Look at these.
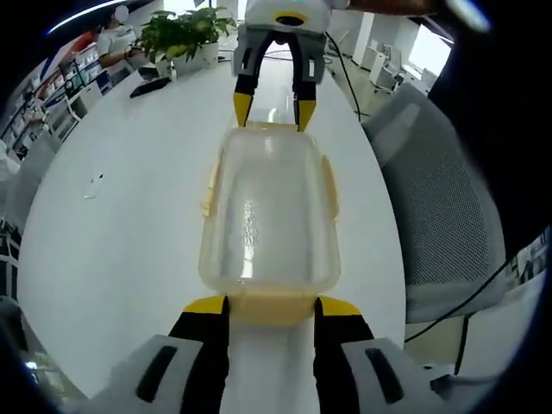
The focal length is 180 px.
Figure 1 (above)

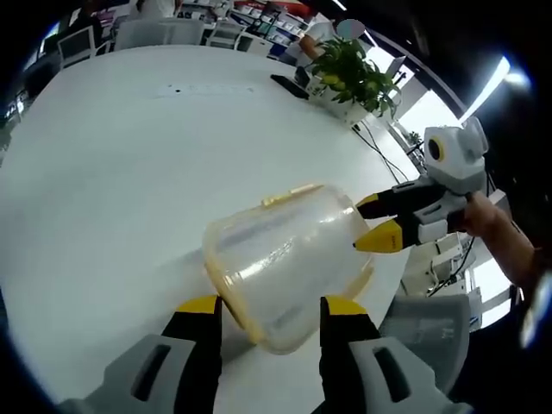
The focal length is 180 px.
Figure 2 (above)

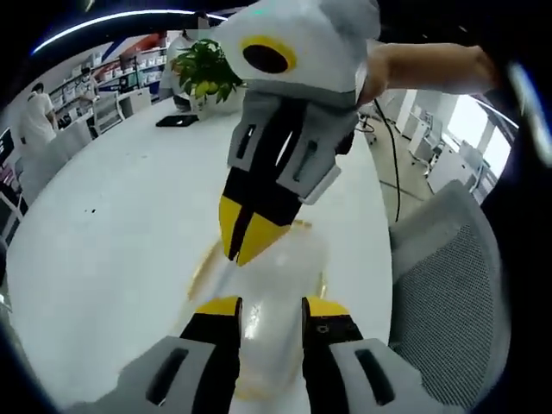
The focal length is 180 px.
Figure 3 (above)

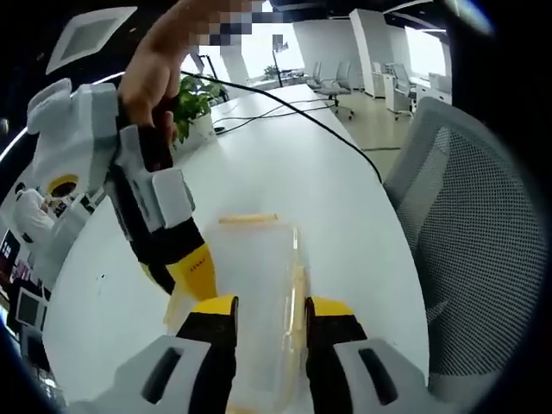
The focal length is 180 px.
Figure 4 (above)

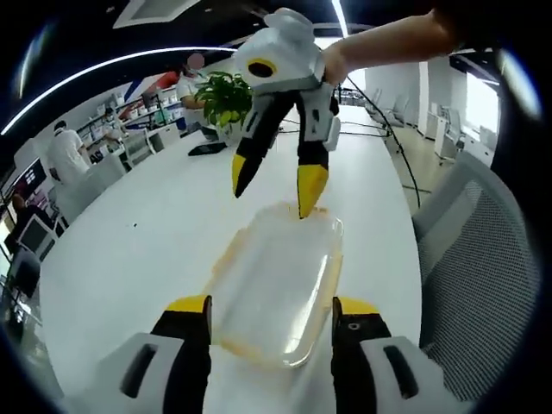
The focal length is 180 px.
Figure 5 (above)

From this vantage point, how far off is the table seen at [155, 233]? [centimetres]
~33.3 centimeters

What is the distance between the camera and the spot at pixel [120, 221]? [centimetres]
~39.1 centimeters

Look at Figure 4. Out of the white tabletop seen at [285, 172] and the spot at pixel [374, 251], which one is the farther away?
the white tabletop seen at [285, 172]

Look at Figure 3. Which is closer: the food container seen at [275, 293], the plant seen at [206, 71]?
the food container

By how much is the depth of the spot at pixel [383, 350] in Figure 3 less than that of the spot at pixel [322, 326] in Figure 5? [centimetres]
13.0 centimeters

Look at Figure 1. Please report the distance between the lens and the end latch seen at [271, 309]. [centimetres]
~11.3 centimeters

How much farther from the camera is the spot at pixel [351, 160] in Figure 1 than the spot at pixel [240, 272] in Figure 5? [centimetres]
6.7 centimeters

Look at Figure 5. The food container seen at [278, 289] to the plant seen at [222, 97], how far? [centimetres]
~69.5 centimeters

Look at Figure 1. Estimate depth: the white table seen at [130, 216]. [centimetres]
~22.9 centimeters

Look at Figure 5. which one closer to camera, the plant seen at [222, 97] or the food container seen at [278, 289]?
the food container

